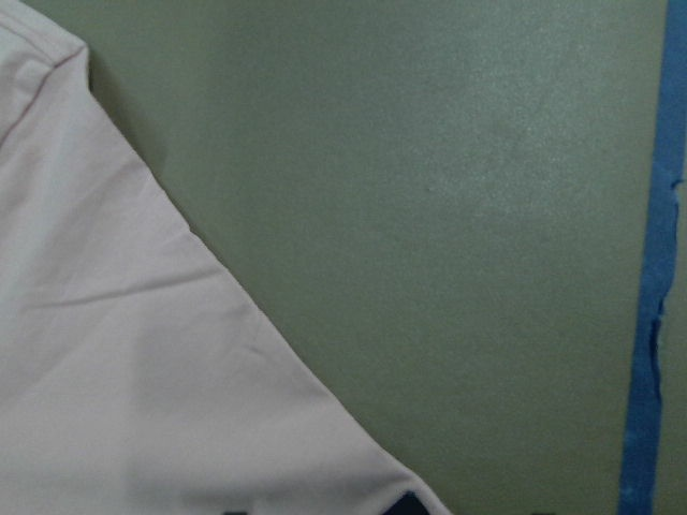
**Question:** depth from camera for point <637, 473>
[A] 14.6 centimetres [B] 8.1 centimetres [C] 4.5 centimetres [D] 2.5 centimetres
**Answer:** [A] 14.6 centimetres

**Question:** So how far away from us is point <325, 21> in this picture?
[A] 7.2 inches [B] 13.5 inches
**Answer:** [A] 7.2 inches

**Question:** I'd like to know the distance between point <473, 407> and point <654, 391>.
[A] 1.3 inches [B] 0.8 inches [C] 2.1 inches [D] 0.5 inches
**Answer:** [C] 2.1 inches

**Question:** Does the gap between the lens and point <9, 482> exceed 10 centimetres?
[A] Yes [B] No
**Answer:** [A] Yes

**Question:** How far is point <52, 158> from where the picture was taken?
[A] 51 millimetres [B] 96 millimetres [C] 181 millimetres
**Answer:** [C] 181 millimetres

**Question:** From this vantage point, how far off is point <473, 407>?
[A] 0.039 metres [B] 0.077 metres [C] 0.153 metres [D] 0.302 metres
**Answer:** [C] 0.153 metres

